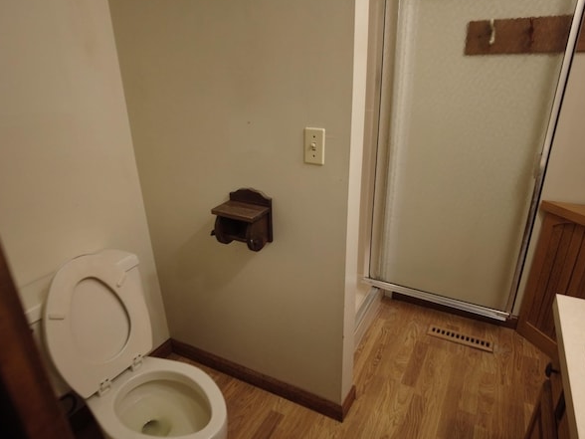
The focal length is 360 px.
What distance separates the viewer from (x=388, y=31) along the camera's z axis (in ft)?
6.03

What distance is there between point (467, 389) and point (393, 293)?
81 centimetres

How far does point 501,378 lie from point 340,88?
1.66 metres

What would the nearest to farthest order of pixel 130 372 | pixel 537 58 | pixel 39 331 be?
pixel 39 331 < pixel 130 372 < pixel 537 58

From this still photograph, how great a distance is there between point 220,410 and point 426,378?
43.9 inches

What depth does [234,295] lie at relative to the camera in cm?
163

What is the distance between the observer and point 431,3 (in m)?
1.75

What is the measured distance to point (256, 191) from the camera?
1.36 m

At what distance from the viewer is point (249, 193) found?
1372 millimetres

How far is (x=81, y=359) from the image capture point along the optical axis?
1.22 metres

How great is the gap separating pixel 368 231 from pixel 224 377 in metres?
1.19

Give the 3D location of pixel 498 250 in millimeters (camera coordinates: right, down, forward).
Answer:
(1161, 174, 1988)

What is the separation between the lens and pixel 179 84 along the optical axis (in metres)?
1.37

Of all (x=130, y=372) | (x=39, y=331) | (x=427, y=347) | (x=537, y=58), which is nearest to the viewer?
(x=39, y=331)

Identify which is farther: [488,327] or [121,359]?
[488,327]

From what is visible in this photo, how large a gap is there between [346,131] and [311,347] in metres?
0.92

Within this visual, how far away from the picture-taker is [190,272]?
1702 millimetres

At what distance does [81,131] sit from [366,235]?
1.62 m

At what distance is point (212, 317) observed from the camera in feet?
5.75

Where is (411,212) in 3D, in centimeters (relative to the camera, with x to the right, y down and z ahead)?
(72, -4, 214)

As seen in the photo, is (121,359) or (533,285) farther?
(533,285)

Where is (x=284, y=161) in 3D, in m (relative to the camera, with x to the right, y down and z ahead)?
(-0.03, -0.21, 1.27)

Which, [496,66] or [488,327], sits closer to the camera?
[496,66]
